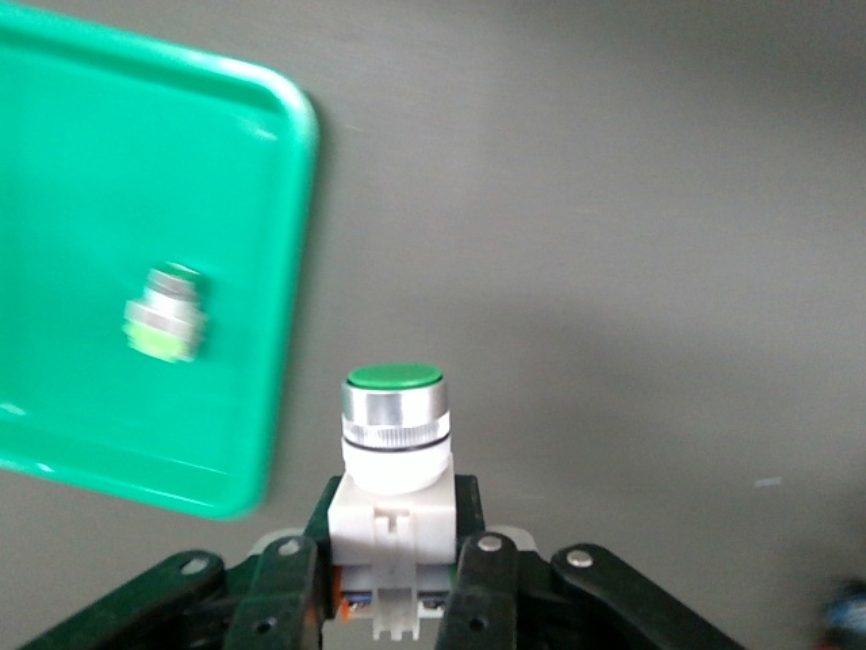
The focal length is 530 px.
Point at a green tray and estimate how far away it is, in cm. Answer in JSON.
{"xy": [152, 152], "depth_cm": 36.5}
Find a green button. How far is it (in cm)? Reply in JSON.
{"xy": [389, 375], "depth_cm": 14.0}
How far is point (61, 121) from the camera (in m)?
0.36
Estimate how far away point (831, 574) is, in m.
0.41
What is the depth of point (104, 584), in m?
0.47
